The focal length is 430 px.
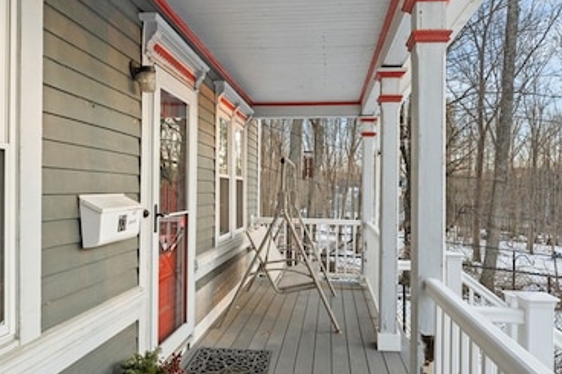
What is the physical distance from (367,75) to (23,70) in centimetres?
357

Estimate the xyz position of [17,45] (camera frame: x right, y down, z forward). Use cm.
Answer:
(-95, -51, 162)

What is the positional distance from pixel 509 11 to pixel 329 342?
773 centimetres

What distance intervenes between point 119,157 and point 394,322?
2583 millimetres

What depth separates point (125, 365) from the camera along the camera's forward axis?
2293 mm

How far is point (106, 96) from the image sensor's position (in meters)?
2.27

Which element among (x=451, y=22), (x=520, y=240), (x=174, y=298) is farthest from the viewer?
(x=520, y=240)

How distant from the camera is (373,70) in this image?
4195 millimetres

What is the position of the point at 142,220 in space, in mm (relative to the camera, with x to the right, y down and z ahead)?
(-828, 206, 2614)

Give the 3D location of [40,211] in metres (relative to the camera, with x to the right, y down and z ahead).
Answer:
(-0.94, 0.10, 1.73)

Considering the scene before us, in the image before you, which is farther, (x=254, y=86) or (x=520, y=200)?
(x=520, y=200)

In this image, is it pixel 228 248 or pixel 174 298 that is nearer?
pixel 174 298

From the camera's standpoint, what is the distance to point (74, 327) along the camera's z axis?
190 cm

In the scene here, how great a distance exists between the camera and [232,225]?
539 cm

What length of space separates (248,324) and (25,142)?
3.12 metres

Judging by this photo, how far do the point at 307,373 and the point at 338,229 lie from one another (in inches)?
144

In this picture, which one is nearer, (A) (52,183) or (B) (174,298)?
(A) (52,183)

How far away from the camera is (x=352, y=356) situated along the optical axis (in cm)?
346

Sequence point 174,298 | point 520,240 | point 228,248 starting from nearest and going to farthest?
point 174,298 < point 228,248 < point 520,240

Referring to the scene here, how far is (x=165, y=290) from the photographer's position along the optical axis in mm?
3234

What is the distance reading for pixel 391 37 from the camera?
2940 millimetres

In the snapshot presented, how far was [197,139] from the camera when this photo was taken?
4.01 metres

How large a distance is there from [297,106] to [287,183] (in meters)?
1.69
